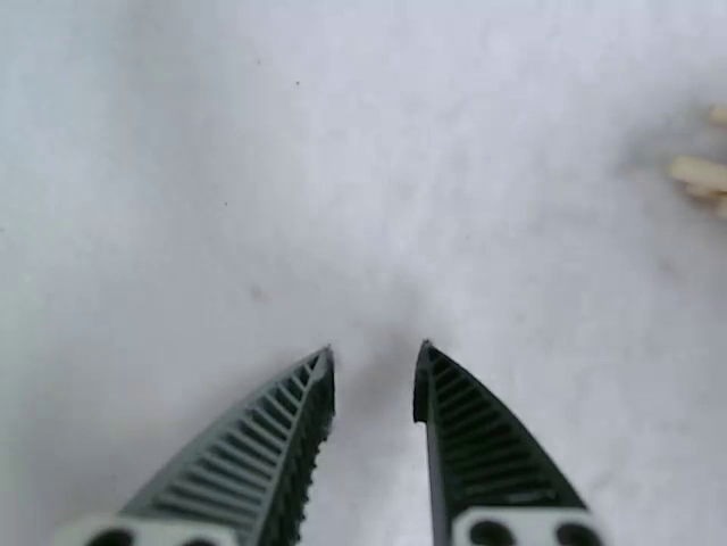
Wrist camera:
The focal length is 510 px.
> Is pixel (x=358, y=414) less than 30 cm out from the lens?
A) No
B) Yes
B
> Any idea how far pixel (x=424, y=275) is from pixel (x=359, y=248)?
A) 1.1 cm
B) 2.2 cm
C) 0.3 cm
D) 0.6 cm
B
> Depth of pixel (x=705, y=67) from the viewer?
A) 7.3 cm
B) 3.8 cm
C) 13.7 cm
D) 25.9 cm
C
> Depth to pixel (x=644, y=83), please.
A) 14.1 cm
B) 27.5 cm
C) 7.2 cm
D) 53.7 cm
A
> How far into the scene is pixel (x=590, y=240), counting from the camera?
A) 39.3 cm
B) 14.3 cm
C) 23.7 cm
B
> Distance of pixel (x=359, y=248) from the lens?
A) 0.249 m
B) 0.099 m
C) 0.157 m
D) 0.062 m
C
